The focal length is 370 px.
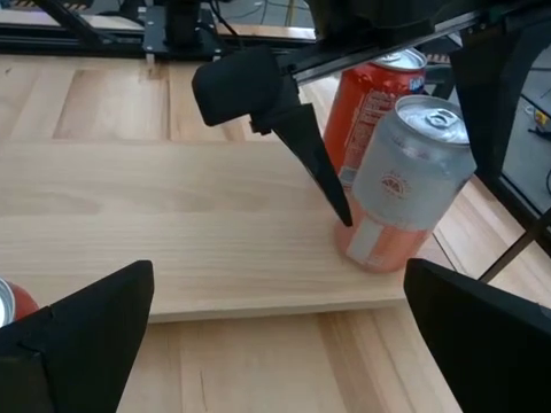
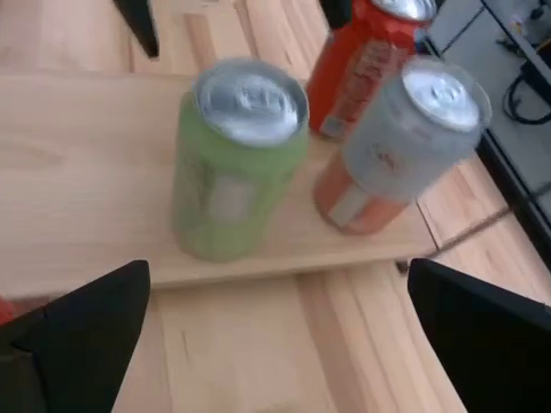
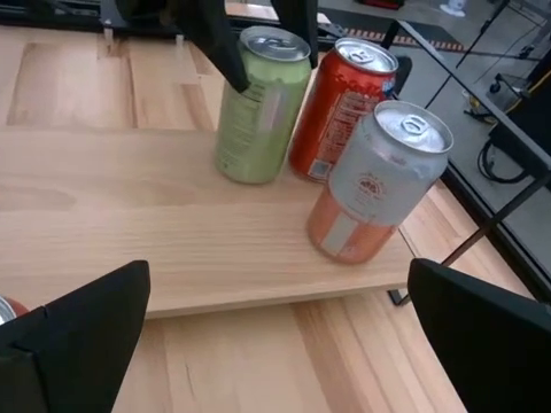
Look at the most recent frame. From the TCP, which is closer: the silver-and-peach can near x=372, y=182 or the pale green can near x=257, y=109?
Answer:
the silver-and-peach can
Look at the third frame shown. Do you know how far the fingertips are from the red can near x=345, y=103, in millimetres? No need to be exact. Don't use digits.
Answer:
two hundred thirty-three millimetres
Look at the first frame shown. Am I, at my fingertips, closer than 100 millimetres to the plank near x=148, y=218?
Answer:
no
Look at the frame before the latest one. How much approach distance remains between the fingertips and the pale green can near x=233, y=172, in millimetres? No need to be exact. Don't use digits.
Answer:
eighty-three millimetres
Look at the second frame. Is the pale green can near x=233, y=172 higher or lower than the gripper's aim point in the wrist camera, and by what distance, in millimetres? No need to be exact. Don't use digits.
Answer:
up: eight millimetres
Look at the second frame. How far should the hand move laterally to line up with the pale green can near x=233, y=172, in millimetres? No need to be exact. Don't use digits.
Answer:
left: eighteen millimetres
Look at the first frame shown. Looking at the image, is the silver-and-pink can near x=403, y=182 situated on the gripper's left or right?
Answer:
right
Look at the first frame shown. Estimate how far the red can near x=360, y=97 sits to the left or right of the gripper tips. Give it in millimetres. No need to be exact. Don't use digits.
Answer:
right: seventy-seven millimetres
